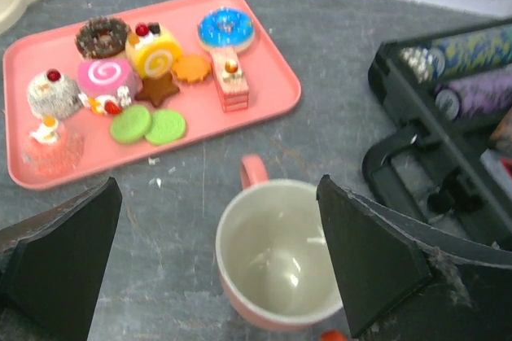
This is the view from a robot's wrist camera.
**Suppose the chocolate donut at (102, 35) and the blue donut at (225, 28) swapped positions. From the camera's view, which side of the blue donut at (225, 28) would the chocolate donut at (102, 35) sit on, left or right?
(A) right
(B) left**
(A) right

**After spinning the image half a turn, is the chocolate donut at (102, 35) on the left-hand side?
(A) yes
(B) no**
(B) no

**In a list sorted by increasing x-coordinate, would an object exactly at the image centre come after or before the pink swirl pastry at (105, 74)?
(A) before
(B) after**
(B) after

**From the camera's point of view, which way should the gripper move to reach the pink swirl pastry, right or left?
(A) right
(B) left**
(B) left

